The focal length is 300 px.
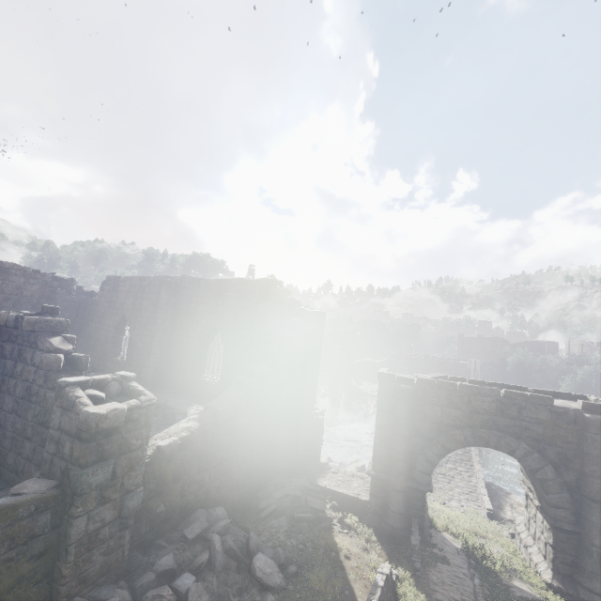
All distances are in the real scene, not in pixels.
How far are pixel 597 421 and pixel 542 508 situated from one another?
3.52 meters

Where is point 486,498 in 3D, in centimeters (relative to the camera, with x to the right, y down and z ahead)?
(1027, 1090, 1656)

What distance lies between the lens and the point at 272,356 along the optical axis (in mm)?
11820

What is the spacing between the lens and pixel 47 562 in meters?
5.29

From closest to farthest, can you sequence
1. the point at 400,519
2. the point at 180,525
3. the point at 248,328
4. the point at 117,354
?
the point at 180,525
the point at 400,519
the point at 248,328
the point at 117,354

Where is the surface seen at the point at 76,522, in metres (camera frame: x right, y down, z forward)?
(-4.03, 4.00, 5.41)

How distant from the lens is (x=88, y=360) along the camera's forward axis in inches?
292

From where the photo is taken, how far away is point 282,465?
43.2ft

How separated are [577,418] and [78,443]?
44.4 ft

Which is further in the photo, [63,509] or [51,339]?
[51,339]

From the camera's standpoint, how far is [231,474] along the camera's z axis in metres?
9.85

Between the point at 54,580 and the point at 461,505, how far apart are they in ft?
59.3

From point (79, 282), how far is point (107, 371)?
63.5 meters

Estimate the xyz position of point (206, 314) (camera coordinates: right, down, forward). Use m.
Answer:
(-5.60, 0.81, 17.83)

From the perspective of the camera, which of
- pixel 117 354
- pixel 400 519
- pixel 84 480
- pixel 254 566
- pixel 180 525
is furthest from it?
pixel 117 354

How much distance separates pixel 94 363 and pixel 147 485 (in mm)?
18619

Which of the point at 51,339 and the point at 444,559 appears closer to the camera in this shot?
the point at 51,339

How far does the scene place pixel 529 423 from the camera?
9938 mm

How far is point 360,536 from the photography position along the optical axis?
1027cm

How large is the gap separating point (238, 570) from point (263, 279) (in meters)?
11.8

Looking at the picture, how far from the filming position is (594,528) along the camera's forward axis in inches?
349

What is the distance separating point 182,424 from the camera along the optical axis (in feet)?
28.0
